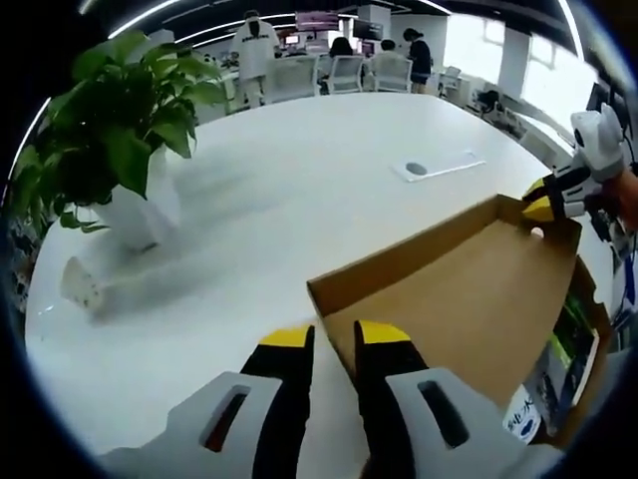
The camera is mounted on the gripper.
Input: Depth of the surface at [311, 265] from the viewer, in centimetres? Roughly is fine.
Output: 24 centimetres
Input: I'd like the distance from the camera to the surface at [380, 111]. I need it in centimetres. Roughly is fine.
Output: 59 centimetres
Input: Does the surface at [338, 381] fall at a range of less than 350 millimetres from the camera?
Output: yes
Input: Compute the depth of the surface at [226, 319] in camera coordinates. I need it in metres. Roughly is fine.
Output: 0.19 metres
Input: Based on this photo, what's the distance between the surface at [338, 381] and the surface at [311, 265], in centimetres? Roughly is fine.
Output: 13 centimetres
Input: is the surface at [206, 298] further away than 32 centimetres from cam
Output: no
